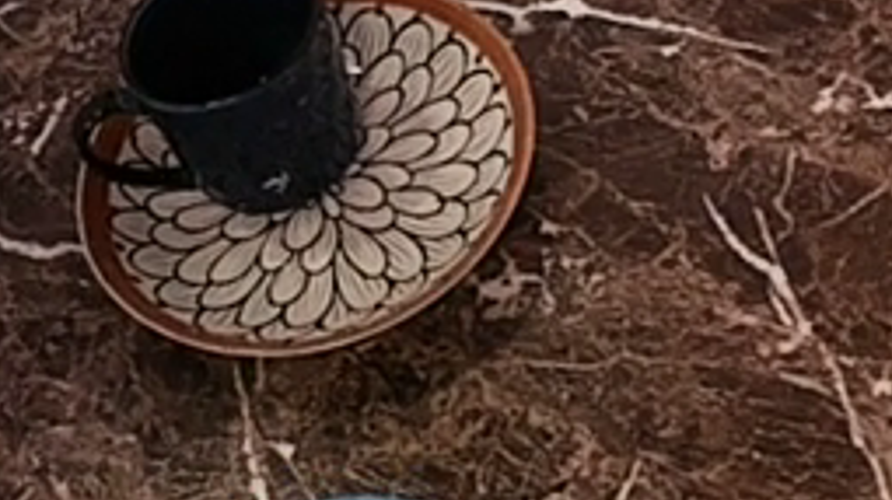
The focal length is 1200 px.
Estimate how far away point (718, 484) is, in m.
0.42
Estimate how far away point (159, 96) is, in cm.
50.8
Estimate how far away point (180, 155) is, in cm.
51.2
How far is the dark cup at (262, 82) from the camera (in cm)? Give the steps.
True span: about 9.8 cm
Edge pixels: (125, 54), (351, 101)
Span in the image = sqrt((351 - 125)^2 + (101 - 54)^2) = 231 px
Distance = focal length * true span / span in the image = 1200 * 9.8 / 231 = 50.9 cm
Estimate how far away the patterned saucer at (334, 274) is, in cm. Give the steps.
True span: about 19.8 cm
Edge pixels: (150, 327), (506, 39)
Span in the image = sqrt((506 - 150)^2 + (327 - 39)^2) = 458 px
Distance = focal length * true span / span in the image = 1200 * 19.8 / 458 = 51.9 cm
